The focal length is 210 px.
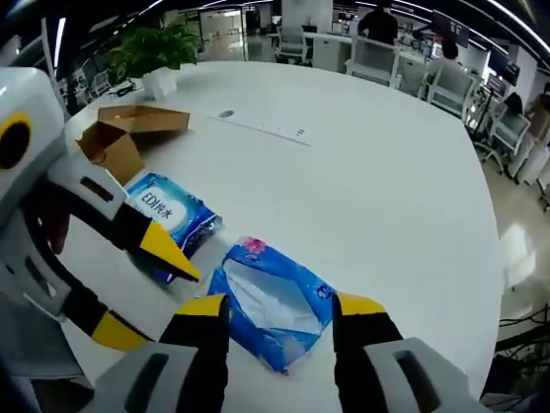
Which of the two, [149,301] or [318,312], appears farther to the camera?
[149,301]

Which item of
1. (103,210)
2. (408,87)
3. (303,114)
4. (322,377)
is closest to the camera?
(103,210)

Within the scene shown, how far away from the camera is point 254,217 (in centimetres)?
28.9

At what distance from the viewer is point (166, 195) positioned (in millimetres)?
270

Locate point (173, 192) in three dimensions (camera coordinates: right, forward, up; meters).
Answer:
(-0.146, 0.273, 0.020)

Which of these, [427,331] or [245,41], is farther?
[245,41]

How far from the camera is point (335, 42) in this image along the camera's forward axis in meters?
2.126

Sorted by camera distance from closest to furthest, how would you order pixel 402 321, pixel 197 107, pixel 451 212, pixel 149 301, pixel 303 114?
pixel 402 321, pixel 149 301, pixel 451 212, pixel 303 114, pixel 197 107

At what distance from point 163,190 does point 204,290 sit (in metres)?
0.159

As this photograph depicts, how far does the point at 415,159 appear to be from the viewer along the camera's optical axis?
363mm

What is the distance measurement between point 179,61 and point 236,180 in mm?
637

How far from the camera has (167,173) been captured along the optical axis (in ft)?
1.186

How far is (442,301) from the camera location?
187 mm

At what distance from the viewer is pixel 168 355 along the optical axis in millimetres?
52

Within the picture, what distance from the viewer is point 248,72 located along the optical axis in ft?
2.531

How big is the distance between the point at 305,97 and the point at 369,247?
484 millimetres

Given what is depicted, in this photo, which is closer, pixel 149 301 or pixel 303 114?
pixel 149 301

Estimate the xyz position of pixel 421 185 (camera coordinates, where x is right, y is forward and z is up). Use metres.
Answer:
(0.271, 0.316, 0.039)

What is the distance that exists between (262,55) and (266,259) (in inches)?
204.50

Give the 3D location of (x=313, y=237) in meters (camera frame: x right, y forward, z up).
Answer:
(0.050, 0.266, -0.041)

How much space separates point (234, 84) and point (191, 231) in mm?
656

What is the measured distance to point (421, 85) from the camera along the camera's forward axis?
1766 mm

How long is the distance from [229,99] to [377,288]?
0.612m
